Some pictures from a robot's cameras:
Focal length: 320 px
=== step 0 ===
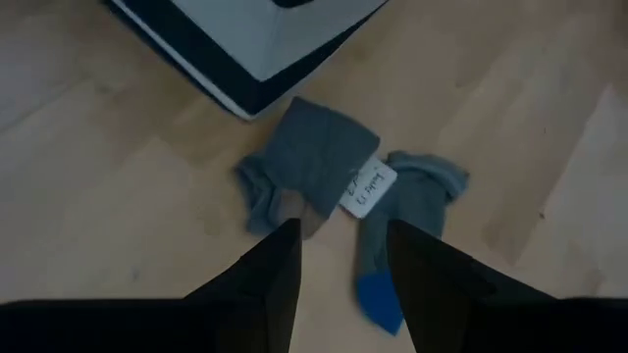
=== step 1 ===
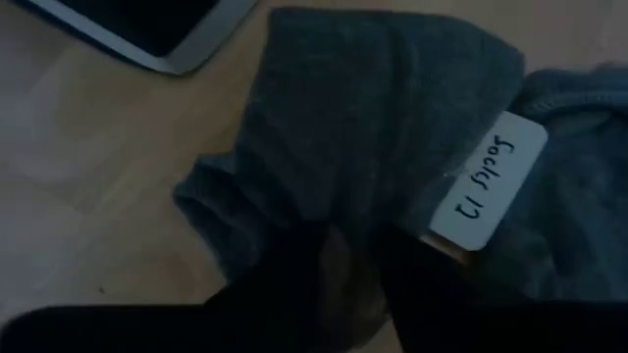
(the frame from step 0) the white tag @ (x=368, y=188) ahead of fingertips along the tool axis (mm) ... 141
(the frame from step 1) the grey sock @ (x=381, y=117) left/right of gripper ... right
